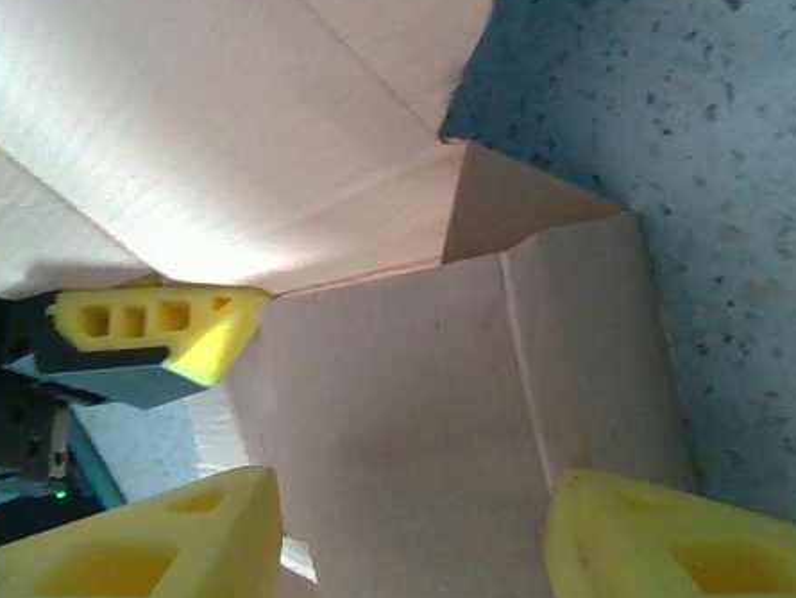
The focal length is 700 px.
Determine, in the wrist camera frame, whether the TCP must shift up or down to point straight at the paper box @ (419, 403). up
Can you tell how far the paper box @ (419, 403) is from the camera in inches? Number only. 3.7
